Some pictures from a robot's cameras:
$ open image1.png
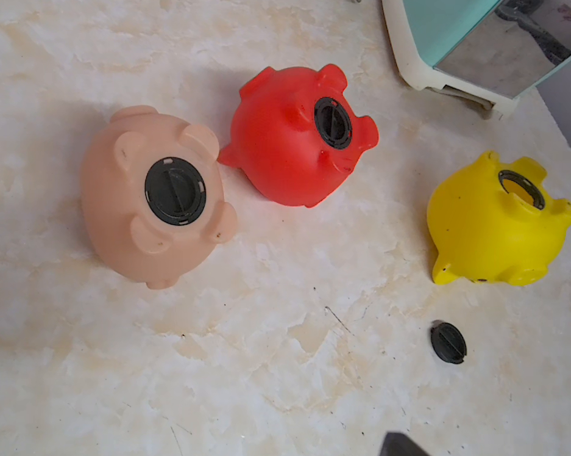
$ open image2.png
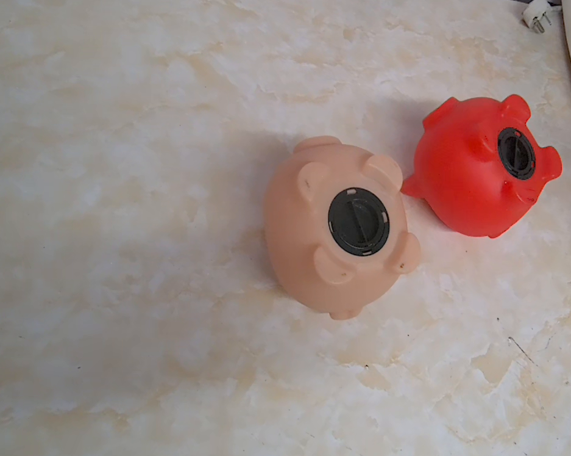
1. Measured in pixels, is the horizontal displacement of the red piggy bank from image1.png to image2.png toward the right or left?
Right.
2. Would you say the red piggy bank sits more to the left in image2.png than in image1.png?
No.
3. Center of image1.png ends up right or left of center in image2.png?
Right.
